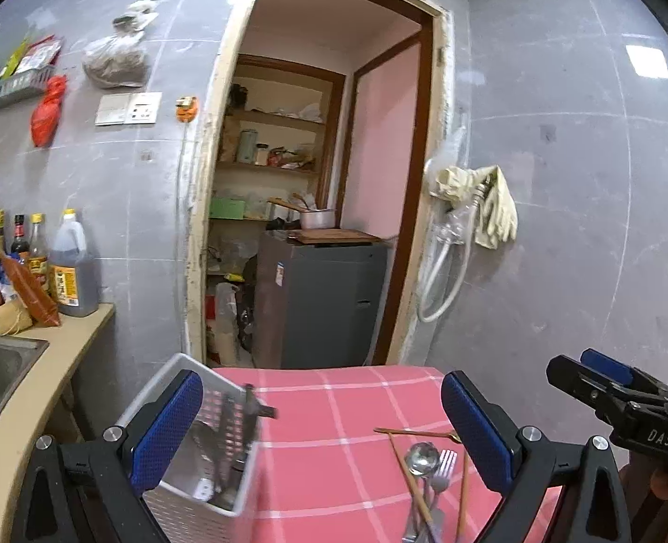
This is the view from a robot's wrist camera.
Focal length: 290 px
Does pixel (443, 284) lie farther from the camera than pixel (167, 293)?
yes
Does pixel (398, 434) lie farther from the camera than pixel (461, 115)?
no
Does pixel (528, 98) lie farther from the camera than pixel (441, 380)?
yes
If you stretched a string from pixel (167, 293) straight to pixel (398, 434), how long would it be?
about 24.6 inches
Estimate the camera's range to pixel (229, 288).
about 64.1 inches
